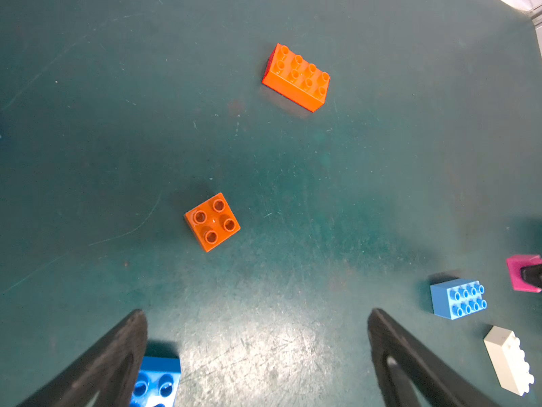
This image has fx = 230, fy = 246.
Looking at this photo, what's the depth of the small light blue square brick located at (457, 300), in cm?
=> The small light blue square brick located at (457, 300) sits about 25.2 cm away.
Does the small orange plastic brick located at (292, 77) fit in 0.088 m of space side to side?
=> yes
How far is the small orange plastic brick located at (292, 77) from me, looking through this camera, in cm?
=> 21.3 cm or so.
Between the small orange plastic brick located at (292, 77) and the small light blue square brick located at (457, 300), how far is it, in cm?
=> About 28.6 cm, straight-line.
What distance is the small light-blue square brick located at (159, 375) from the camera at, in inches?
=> Roughly 5.8 in from the viewpoint.
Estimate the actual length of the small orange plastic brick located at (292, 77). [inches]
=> Maybe 2.5 in.
